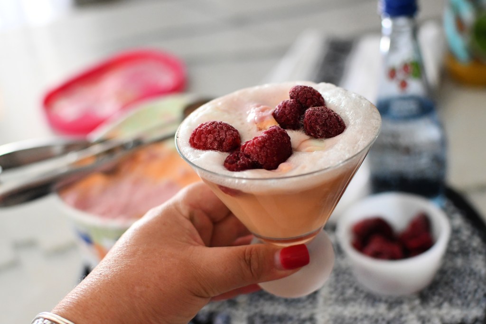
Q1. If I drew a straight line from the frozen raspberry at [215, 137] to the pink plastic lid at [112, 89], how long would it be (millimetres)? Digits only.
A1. 490

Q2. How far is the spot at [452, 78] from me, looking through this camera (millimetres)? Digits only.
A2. 722

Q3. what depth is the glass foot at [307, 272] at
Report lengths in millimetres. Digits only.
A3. 436

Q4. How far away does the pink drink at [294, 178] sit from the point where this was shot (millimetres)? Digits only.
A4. 351

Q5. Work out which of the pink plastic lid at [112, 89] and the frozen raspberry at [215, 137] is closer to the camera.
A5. frozen raspberry

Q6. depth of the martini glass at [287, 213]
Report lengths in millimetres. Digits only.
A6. 387

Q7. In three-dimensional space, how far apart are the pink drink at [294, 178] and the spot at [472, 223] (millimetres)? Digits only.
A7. 240

